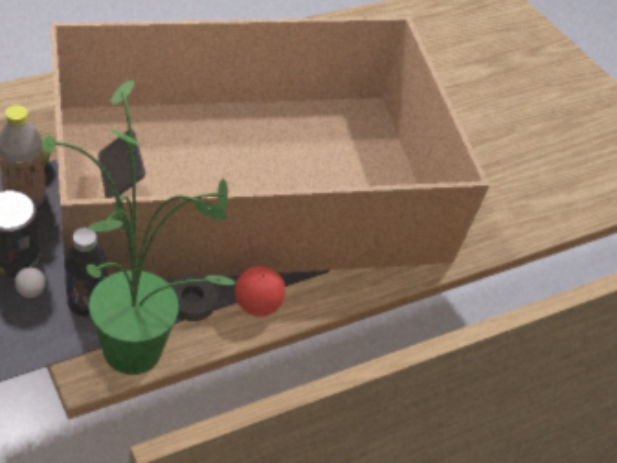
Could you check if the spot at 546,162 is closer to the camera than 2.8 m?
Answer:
yes
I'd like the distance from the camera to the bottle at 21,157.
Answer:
The bottle at 21,157 lies at roughly 1.27 m from the camera.
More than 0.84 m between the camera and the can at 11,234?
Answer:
yes
